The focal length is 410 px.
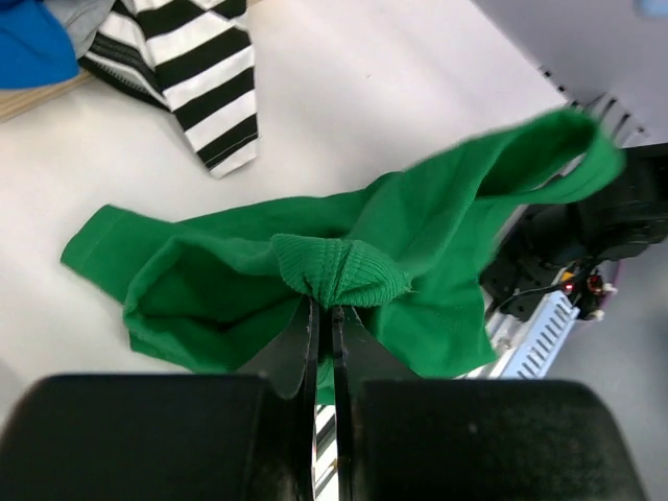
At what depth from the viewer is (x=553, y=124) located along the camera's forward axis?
9.14 inches

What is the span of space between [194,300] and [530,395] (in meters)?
0.292

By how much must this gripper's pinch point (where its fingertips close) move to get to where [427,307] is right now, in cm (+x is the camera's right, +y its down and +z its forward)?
(8.4, 2.8, 21.5)

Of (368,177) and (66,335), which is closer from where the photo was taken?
(66,335)

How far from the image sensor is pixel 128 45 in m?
0.320

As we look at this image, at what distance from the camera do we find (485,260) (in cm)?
35.6

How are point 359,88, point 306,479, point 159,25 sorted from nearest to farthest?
1. point 306,479
2. point 159,25
3. point 359,88

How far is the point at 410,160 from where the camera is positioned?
0.440 m

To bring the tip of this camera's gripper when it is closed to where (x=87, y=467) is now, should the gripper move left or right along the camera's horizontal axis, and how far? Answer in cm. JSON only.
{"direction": "left", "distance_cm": 1.7}

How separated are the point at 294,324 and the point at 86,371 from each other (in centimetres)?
24.9

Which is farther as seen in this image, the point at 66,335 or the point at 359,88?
the point at 359,88

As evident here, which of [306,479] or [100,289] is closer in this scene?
[306,479]

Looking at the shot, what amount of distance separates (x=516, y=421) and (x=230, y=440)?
23mm

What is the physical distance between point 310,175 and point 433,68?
0.768ft

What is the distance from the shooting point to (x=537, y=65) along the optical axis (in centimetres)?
60.3

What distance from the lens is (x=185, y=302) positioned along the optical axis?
297mm

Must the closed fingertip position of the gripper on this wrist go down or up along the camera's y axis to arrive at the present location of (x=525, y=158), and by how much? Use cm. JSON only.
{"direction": "up", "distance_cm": 7.9}

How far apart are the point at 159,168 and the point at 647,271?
1.904 ft

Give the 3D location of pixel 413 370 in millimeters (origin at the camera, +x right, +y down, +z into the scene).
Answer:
(66, 97, 341)

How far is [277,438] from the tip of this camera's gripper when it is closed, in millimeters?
103

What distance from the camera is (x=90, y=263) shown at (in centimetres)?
29.7

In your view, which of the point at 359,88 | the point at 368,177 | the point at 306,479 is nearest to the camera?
the point at 306,479

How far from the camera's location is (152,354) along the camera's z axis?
0.973ft

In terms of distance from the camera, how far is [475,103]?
1.646 feet

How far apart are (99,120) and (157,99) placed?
2.01 inches

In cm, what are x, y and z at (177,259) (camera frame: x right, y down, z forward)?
(-11.3, 0.4, 29.2)

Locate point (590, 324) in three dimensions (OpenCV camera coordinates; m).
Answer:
(0.286, 0.078, 0.453)
